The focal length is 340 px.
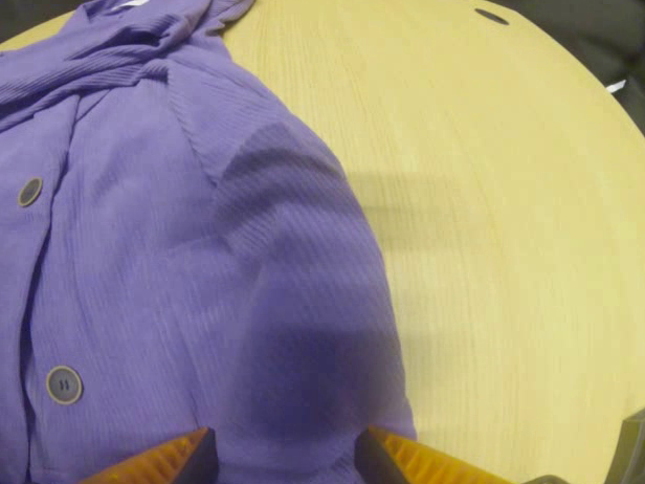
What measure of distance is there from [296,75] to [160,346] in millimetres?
218

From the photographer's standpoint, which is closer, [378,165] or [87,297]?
[87,297]

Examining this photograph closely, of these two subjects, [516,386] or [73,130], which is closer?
[516,386]

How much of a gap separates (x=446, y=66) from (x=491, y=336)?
0.825 feet

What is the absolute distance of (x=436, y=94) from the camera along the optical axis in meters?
0.221

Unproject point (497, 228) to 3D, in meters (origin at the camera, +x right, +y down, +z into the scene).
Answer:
(0.099, -0.012, 0.171)

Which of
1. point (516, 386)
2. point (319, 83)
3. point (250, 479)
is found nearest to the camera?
point (250, 479)

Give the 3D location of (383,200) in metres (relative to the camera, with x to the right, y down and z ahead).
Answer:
(0.032, -0.025, 0.173)

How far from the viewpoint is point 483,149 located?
19.9 cm

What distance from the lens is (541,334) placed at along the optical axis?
0.146 m

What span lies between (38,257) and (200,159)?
0.114 m

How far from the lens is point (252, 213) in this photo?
0.138m

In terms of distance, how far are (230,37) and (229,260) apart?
250mm

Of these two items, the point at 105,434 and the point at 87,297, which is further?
the point at 87,297

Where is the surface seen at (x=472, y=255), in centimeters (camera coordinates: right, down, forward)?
(7.8, 0.5, 16.2)

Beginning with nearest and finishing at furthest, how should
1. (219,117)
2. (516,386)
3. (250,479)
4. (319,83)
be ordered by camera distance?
(250,479) < (516,386) < (219,117) < (319,83)

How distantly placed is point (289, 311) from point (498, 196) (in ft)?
0.485

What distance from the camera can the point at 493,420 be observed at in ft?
0.411

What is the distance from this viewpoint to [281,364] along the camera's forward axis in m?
0.114

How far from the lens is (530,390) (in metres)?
0.132

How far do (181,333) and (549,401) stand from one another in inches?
7.55

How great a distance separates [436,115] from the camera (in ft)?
0.684

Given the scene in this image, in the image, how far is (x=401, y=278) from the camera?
0.506ft
